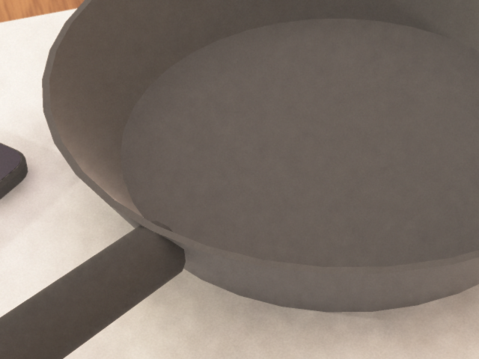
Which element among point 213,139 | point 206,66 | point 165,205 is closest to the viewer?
point 165,205

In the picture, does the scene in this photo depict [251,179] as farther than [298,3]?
No

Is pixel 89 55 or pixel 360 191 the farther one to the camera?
pixel 89 55

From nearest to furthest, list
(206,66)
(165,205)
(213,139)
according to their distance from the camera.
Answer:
(165,205) < (213,139) < (206,66)

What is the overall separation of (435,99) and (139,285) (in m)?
0.19

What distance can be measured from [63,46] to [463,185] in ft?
0.57

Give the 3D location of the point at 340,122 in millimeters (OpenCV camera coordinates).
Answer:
(44, -25, 485)

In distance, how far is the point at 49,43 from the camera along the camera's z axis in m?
0.55

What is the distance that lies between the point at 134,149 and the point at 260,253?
84 millimetres

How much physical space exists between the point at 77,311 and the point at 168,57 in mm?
201

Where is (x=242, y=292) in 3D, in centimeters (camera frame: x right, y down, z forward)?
(0.1, 4.1, 40.8)

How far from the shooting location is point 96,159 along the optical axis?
0.44 m

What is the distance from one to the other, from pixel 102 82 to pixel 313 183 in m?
0.10

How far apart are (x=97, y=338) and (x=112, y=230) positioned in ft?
0.18

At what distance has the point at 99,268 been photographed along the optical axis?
35.9 centimetres

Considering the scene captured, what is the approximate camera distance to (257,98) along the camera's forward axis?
19.68 inches

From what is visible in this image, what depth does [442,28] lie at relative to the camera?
20.92 inches

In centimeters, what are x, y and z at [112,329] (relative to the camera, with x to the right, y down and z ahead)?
(-4.6, 5.4, 40.5)

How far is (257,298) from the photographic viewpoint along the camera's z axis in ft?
1.34

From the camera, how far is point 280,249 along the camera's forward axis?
427 mm

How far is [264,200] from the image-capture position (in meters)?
0.45

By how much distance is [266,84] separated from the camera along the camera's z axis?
50.8 cm

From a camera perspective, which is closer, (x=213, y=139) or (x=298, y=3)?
(x=213, y=139)
